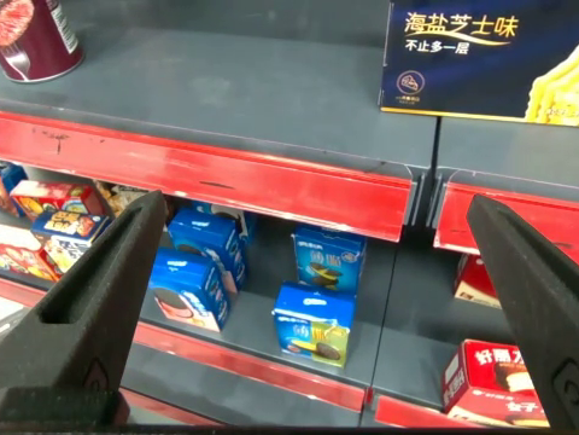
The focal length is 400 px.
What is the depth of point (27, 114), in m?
0.310
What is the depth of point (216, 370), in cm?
65.8
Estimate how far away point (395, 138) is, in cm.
24.5
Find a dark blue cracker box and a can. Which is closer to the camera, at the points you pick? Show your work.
Dark blue cracker box: pixel (313, 313), depth ≈ 46.8 cm
Can: pixel (25, 32), depth ≈ 30.3 cm
Depths: 30.3 < 46.8
Answer: can
